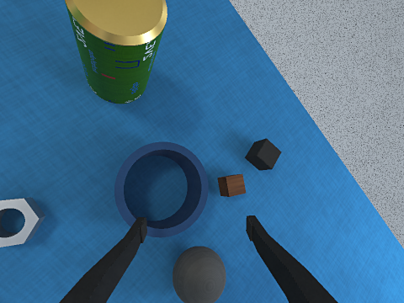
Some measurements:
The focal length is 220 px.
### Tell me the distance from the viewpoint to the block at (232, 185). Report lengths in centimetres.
26.4 centimetres, roughly.

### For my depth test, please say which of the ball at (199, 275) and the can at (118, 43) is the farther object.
The ball is further away.

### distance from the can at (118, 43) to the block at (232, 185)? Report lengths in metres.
roughly 0.189 metres

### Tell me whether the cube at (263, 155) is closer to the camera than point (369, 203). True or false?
True.

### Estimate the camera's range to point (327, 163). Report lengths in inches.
Somewhere near 14.3 inches.

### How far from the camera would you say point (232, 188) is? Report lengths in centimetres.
Depth: 26.3 centimetres.

